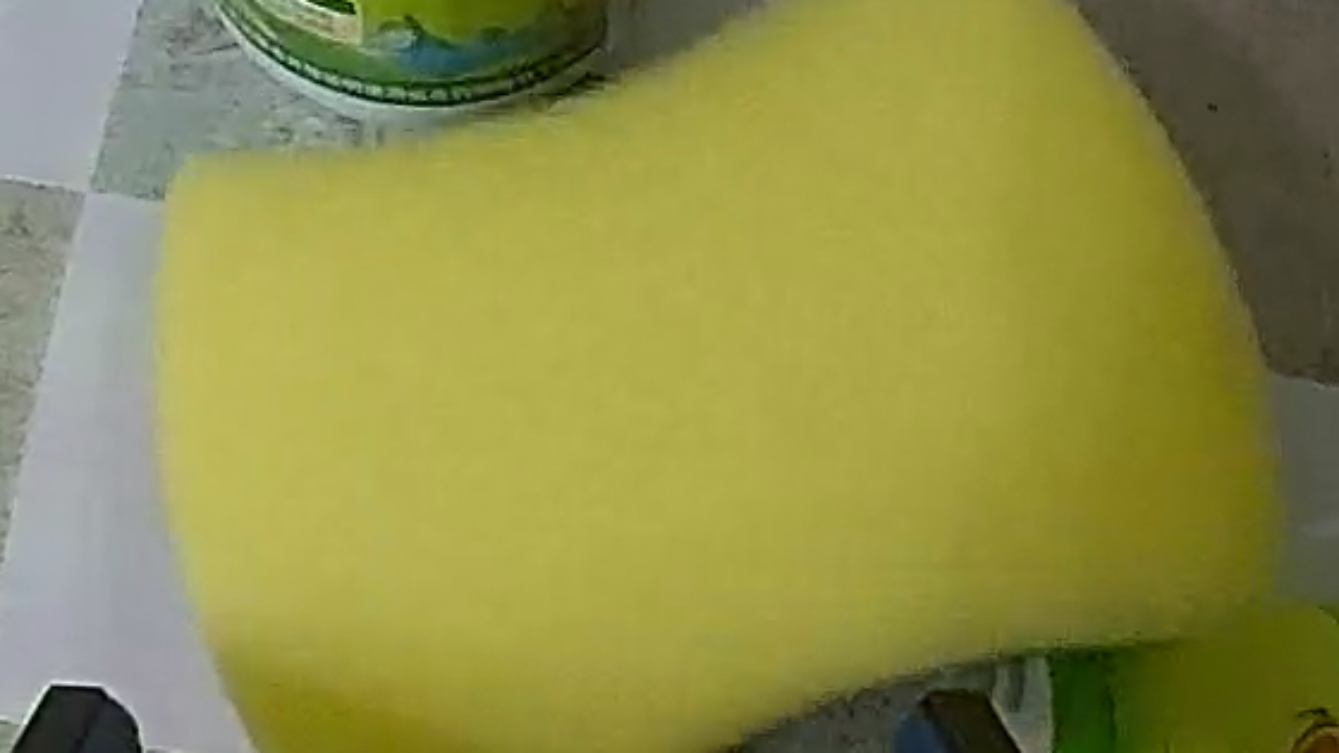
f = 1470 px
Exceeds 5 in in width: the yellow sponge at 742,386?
No

